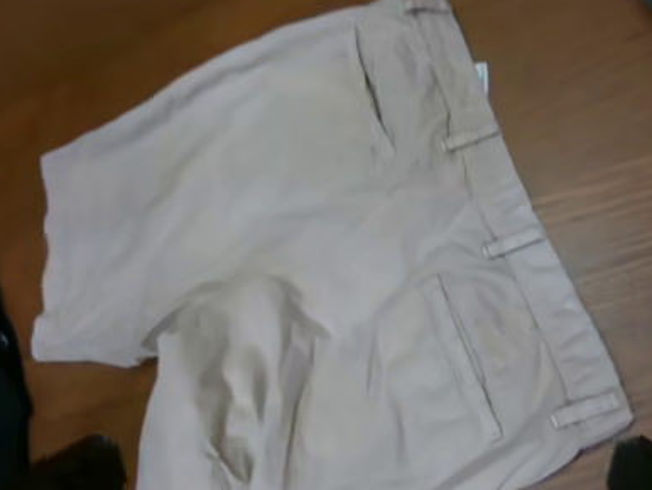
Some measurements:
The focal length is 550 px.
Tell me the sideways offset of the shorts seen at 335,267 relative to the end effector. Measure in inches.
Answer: left 1.2
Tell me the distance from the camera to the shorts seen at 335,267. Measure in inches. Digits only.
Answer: 20.3
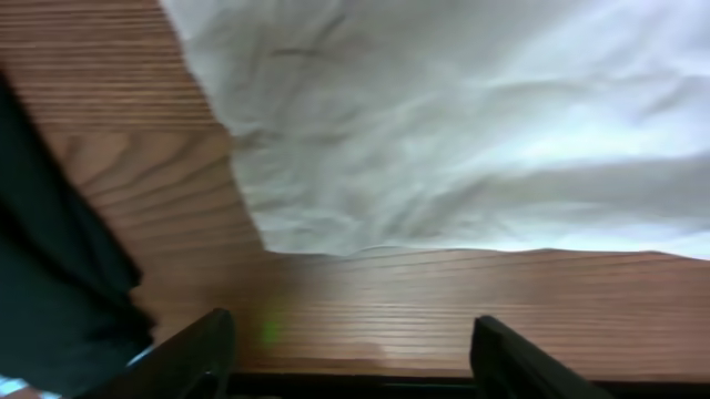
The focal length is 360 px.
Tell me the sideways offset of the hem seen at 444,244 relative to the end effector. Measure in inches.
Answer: right 2.0
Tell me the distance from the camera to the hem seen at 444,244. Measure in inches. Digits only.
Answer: 7.9
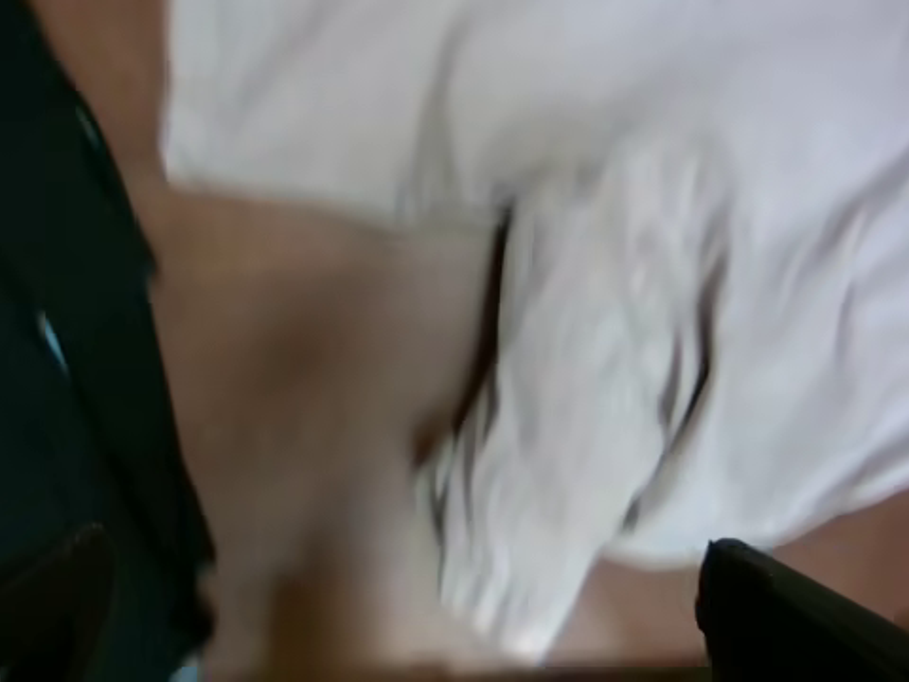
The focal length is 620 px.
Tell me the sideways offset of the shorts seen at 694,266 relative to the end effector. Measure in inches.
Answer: right 7.2
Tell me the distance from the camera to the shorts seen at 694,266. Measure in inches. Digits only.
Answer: 15.7
